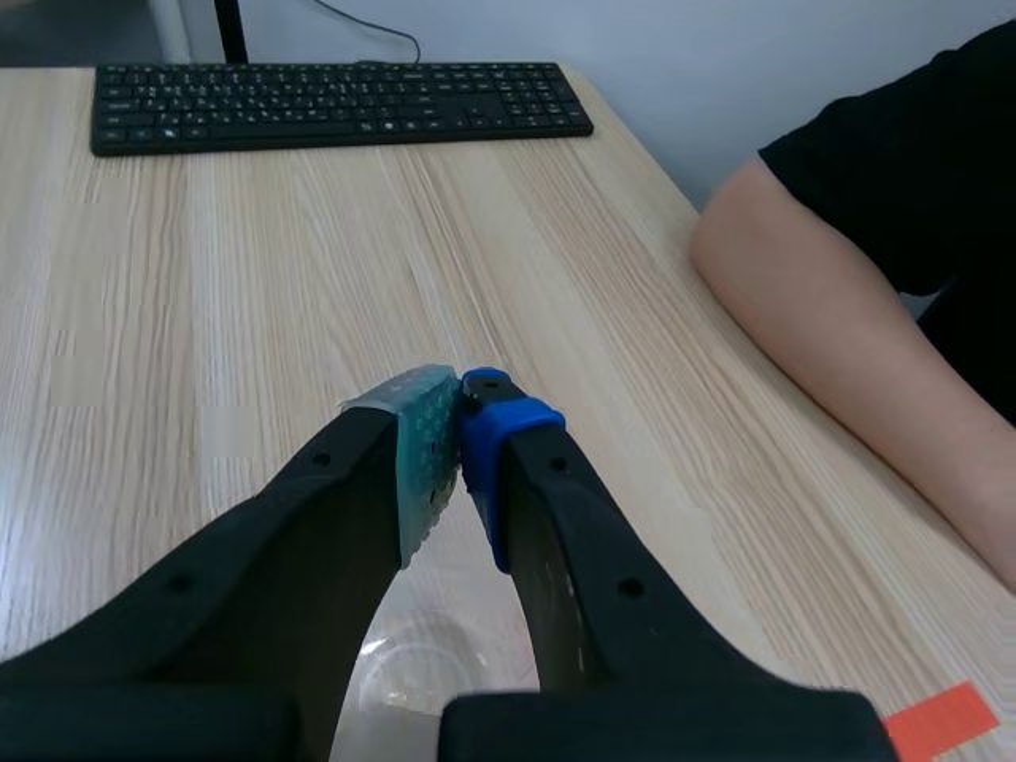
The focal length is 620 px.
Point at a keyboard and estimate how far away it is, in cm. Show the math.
Position in the image: (224, 107)
Edges: (94, 110), (581, 107)
Size in pixels = √((581 - 94)² + (110 - 107)²) = 487 px
Physical size ≈ 40.6 cm
Distance = focal length × physical size / size in pixels = 620 × 40.6 / 487 = 51.7 cm
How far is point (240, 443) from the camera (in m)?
0.33
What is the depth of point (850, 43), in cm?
56.4
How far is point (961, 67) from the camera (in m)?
0.35
